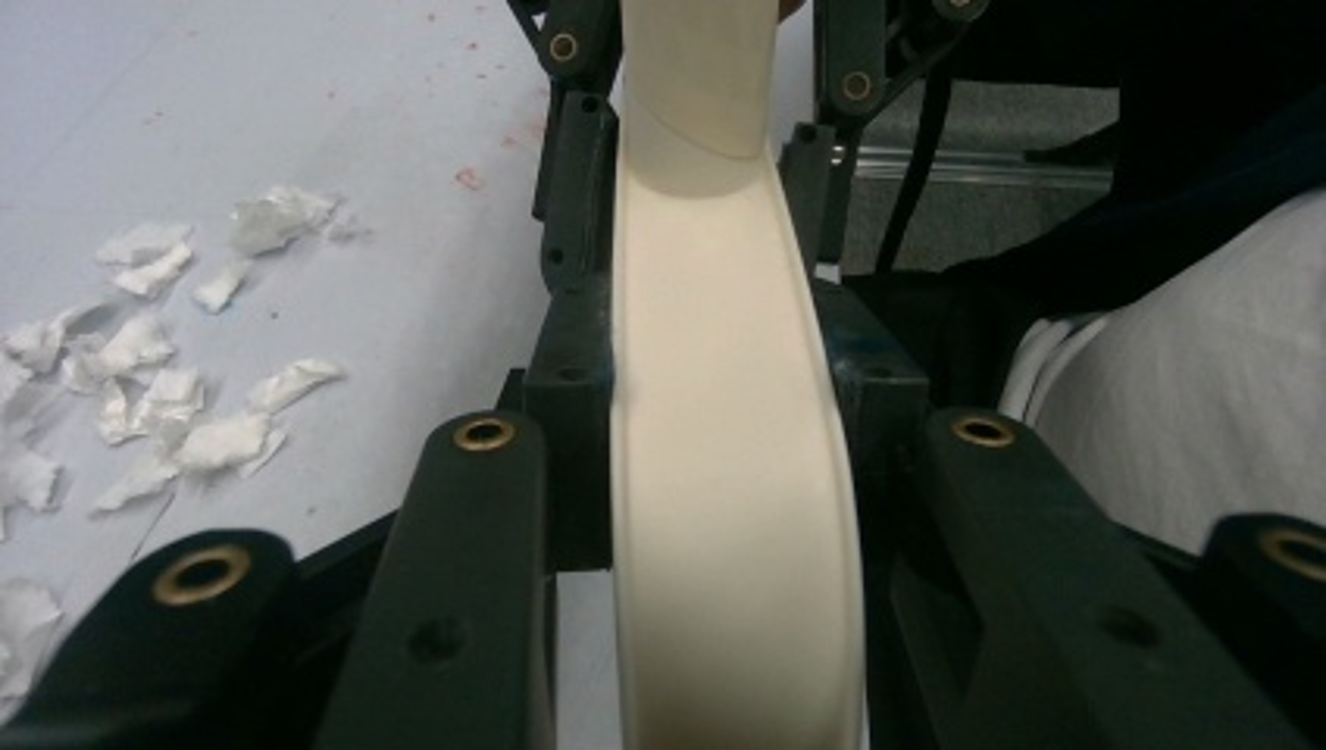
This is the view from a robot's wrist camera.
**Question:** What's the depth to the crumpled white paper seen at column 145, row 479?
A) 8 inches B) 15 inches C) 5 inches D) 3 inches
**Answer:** A

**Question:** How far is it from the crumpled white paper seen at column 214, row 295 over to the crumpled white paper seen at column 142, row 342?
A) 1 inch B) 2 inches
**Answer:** A

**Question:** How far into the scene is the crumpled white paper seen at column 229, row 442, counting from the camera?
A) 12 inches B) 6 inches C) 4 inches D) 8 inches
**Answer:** D

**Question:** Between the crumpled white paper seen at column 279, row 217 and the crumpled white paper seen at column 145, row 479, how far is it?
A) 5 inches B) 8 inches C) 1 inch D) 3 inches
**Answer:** A

